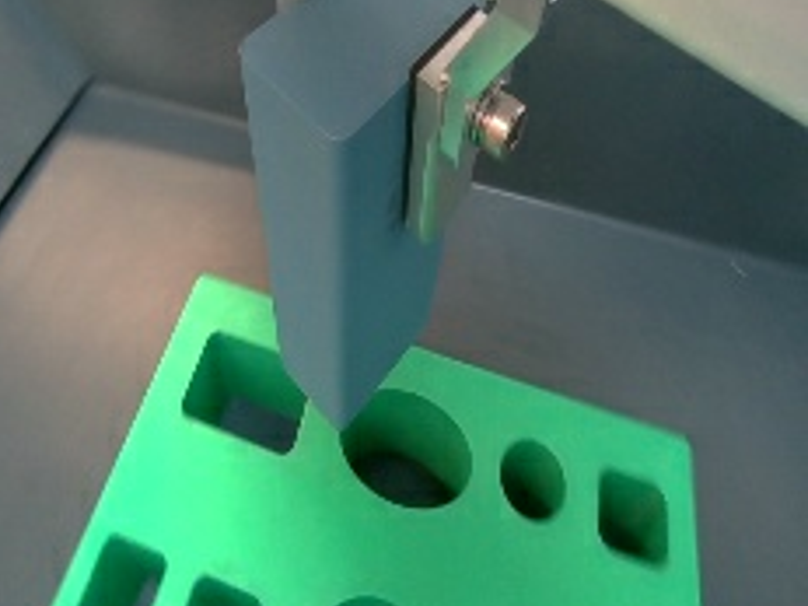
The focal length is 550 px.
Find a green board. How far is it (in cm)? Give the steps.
Pixel: (543, 562)
Endpoints: (103, 497), (690, 497)
Size in pixels = 690 - 103 = 587 px
Physical size: about 23.9 cm
Depth = focal length * physical size / size in pixels = 550 * 23.9 / 587 = 22.4 cm
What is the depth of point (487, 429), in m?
0.234
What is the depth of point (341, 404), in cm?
17.4
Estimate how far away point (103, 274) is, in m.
0.333
